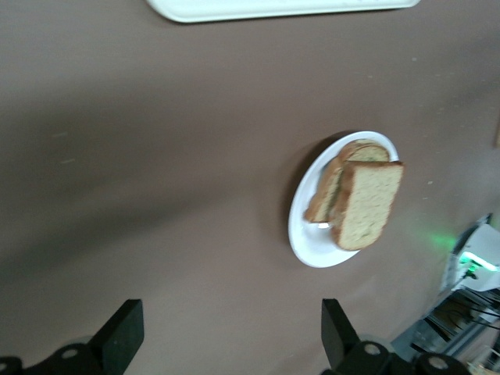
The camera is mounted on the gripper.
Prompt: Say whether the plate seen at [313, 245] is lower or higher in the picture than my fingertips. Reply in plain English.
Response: The plate seen at [313, 245] is higher in the picture.

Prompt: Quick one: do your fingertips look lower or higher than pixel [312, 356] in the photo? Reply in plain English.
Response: In the photo, the fingertips appear higher than pixel [312, 356].

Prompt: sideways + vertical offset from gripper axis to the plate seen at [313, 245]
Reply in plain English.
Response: It's 4.2 inches right and 2.0 inches down in the gripper's frame.

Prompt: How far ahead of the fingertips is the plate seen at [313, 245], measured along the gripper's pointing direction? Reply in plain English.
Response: 12.2 inches or so.

